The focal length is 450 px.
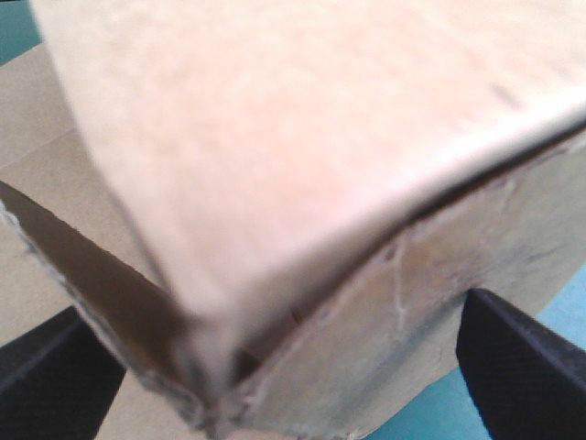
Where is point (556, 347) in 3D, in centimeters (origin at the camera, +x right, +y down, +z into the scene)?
(5.2, 2.9, 8.9)

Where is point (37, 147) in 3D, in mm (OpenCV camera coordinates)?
(-192, -39, 346)

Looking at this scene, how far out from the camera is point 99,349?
10.3 centimetres

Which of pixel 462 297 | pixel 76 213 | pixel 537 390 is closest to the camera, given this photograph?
pixel 537 390

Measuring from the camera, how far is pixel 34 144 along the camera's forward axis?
34.7 centimetres

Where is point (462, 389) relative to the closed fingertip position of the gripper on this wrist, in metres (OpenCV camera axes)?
(0.079, 0.058, 0.093)

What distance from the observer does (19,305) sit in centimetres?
28.6

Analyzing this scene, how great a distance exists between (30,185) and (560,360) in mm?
344

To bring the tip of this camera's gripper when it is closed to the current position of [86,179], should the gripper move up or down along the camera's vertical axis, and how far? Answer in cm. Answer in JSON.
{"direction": "up", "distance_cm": 4.6}

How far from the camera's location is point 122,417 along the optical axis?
24.1cm

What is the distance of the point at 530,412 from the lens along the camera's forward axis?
0.09 meters

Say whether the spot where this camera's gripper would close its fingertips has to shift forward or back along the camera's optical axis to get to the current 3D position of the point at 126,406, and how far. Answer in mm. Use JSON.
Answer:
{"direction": "forward", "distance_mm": 120}

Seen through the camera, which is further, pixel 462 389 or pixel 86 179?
pixel 86 179

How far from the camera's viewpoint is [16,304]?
287 millimetres

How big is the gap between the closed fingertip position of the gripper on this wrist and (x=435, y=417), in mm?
131

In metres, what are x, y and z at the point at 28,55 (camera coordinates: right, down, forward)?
(-0.228, -0.124, 0.396)

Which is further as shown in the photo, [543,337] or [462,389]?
[462,389]

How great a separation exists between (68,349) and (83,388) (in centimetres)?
1.3

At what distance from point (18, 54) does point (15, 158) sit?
11.5 cm

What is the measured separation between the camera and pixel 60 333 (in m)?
0.09

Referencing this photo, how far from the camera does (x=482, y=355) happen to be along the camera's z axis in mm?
109

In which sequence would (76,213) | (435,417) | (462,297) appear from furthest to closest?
(76,213) → (435,417) → (462,297)

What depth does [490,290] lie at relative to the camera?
130mm

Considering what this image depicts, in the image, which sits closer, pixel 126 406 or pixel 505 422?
pixel 505 422

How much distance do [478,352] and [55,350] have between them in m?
0.09
